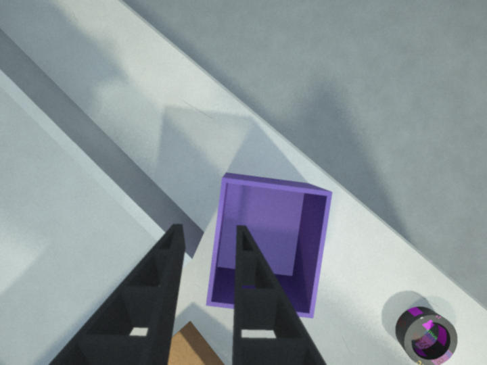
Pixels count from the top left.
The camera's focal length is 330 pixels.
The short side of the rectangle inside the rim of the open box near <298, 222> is 5.2 centimeters.
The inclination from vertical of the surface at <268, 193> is 90°.
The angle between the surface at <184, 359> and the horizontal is 15°.
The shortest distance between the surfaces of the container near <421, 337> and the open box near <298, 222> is 7.8 centimeters.
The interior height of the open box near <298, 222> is 5.5 centimeters.
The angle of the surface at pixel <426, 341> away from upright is 90°.
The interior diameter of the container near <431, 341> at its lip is 2.6 centimeters.
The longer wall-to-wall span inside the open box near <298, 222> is 6.2 centimeters.
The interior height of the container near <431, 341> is 1.1 centimeters.
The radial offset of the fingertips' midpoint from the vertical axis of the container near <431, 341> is 16.6 centimeters.
